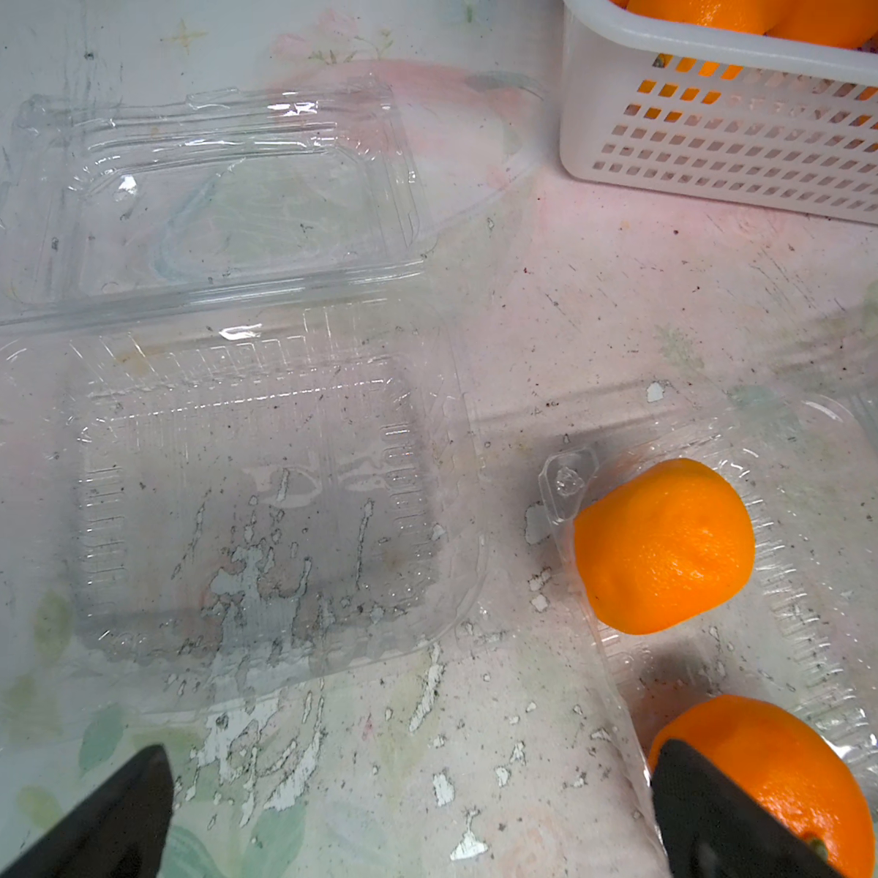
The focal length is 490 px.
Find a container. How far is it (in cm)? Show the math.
Pixel: (211, 464)
Opposite edges: (172, 107), (205, 706)
Size in the image = √((205 - 172)² + (706 - 107)²) = 600 px
Actual size ≈ 32.6 cm
Depth = focal length · actual size / size in the image = 490 · 32.6 / 600 = 26.6 cm
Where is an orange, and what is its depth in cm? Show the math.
Pixel: (665, 541)
Opposite edges: (582, 581), (745, 509)
Size in the image = √((745 - 582)² + (581 - 509)²) = 178 px
Actual size ≈ 6.8 cm
Depth = focal length · actual size / size in the image = 490 · 6.8 / 178 = 18.7 cm
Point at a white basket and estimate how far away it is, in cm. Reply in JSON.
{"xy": [699, 111], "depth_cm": 24.8}
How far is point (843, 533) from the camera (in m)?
0.263
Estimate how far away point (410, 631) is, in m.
0.237
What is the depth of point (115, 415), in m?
0.256
